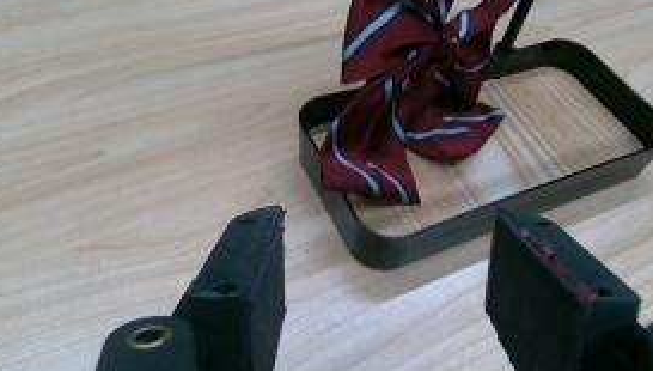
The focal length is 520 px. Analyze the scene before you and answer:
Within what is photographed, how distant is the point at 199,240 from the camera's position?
0.840 feet

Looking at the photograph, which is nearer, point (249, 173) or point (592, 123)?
point (249, 173)

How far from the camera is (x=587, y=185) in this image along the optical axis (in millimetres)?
280

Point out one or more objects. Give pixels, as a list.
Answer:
- bow tie (410, 87)

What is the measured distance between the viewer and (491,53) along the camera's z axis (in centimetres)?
32.5

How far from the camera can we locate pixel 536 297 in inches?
3.22

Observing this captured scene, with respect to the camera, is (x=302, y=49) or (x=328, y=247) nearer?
(x=328, y=247)

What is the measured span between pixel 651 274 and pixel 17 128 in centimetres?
35.0

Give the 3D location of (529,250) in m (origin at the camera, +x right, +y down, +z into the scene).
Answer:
(0.034, 0.011, 0.085)

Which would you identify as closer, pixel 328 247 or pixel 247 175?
pixel 328 247

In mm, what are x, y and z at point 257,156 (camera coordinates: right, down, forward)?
(-38, -16, 293)

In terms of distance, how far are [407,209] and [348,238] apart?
37mm

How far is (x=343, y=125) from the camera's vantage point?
24.3cm

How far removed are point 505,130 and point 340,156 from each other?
4.71 inches

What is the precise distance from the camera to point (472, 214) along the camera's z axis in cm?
24.1

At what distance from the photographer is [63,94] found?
1.021 ft

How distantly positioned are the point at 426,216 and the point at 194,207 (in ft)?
0.390

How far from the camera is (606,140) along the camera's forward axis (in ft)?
1.019
